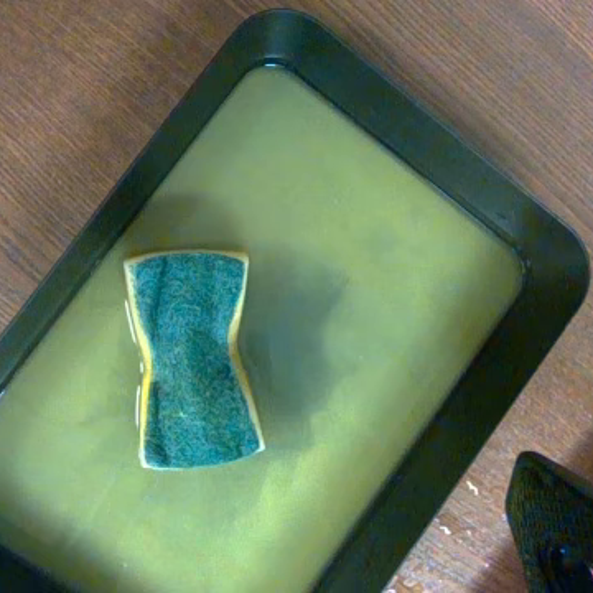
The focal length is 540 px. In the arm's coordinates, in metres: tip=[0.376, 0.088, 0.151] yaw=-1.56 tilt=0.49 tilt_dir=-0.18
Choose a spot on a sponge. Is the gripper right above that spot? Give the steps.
Sponge: pixel (200, 422)
Where the gripper would land: (214, 386)
Error right in the picture ≈ -0.006 m
Error up in the picture ≈ -0.014 m
Picture right, in the arm's axes = (cos(yaw), sin(yaw)) = (cos(-1.56), sin(-1.56)) = (0.011, -1.000)
Picture up, in the arm's axes = (-sin(yaw), cos(yaw)) = (1.000, 0.011)
Move = error right × picture right + error up × picture up = -0.006 × (0.011, -1.000) + (-0.014) × (1.000, 0.011) = (-0.014, 0.006) m
Target = tip + move = (0.376, 0.088) + (-0.014, 0.006) = (0.362, 0.094) m
Distance to move = √((-0.014)² + 0.006²) = 0.015 m
Lined up (within 0.02 m)? 0.015 < 0.02, so yes
